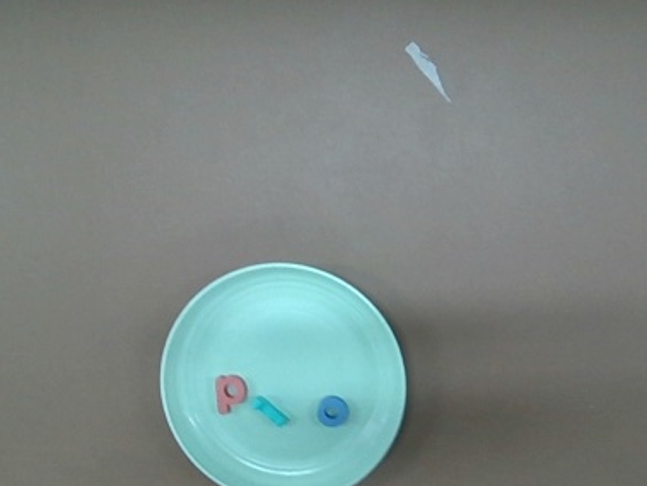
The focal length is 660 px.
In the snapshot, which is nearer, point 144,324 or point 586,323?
point 586,323

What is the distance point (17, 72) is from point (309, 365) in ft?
1.11

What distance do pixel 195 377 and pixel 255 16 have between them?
29.4 cm

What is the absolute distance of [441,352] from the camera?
53.1cm

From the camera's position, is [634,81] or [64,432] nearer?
[634,81]

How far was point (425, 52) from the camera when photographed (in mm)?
525

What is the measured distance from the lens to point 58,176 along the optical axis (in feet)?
1.83

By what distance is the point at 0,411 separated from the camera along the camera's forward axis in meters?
0.57

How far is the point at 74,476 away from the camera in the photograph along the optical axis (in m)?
0.57

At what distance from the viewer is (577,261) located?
1.697 feet

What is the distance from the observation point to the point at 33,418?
56.9 centimetres

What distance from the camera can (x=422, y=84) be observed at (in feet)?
1.73

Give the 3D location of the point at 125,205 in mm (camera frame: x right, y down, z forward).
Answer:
(-162, -30, 554)

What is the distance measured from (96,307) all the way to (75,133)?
14.4cm

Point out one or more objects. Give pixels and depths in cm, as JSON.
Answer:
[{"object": "green plate", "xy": [289, 300], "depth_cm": 53.8}]

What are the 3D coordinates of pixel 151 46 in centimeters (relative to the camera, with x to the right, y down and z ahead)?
(-13.7, -15.5, 54.7)

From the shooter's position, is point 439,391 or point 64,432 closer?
point 439,391

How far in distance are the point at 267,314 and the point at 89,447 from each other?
0.651 feet
